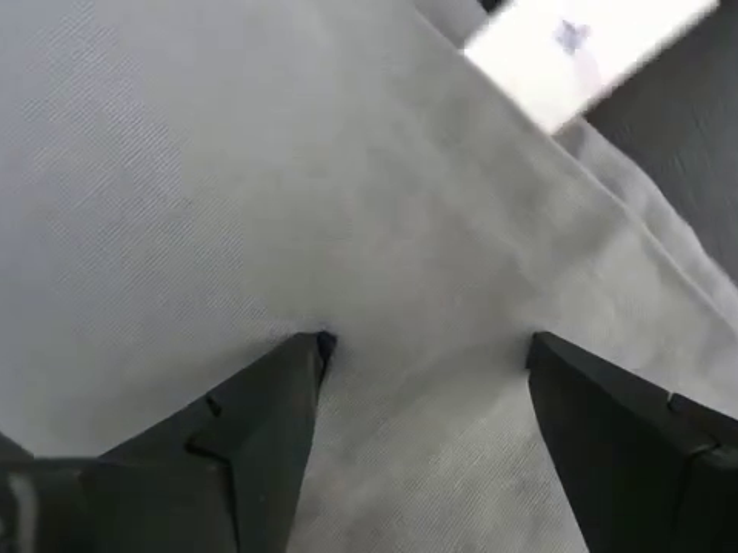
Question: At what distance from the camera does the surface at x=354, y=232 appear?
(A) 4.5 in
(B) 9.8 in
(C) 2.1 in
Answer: A

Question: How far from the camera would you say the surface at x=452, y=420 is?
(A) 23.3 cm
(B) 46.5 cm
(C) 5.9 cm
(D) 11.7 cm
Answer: D

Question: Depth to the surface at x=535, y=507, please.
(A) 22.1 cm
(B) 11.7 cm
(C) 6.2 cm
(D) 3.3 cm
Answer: B

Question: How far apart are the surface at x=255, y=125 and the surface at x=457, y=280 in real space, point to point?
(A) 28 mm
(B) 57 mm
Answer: B

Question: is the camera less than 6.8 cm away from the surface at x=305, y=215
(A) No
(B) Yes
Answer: A

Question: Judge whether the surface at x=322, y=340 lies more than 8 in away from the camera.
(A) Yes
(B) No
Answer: B

